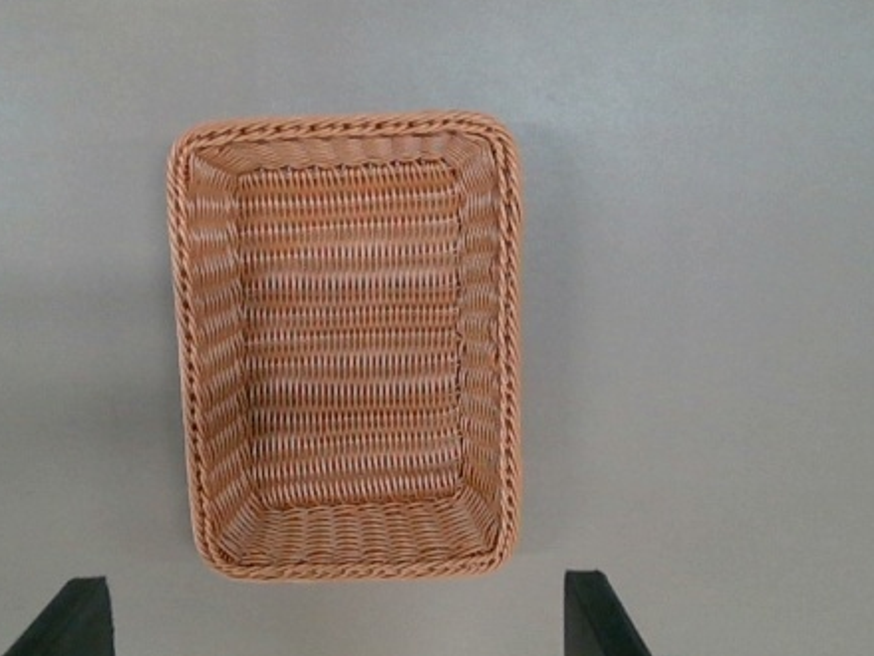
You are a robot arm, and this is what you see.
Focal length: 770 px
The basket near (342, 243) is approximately 24.1 cm in width.
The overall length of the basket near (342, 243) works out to 34.0 cm.
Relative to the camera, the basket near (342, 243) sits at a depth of 59.9 cm.
